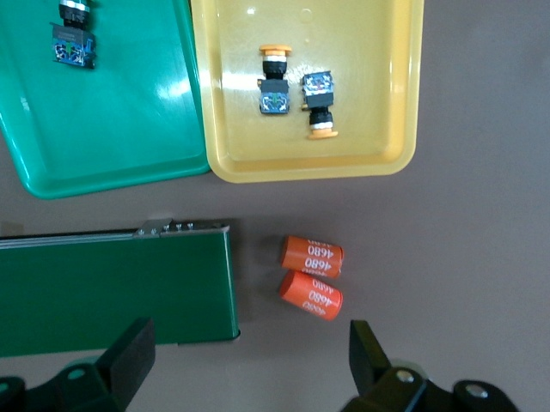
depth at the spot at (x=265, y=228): 18.7 in.
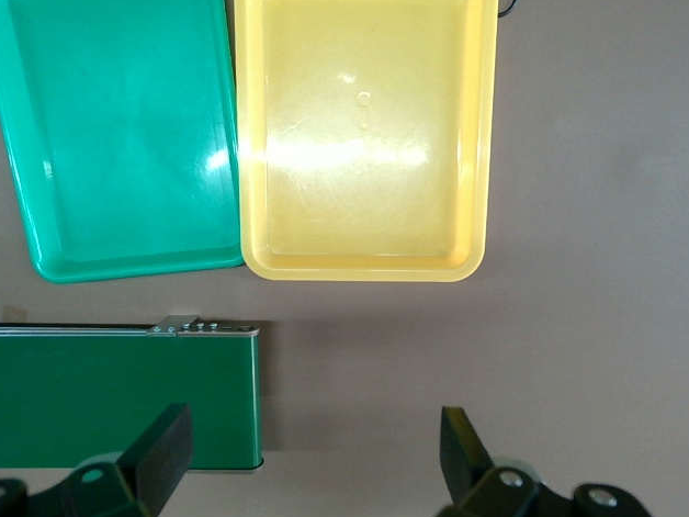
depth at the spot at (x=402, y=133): 18.4 in.
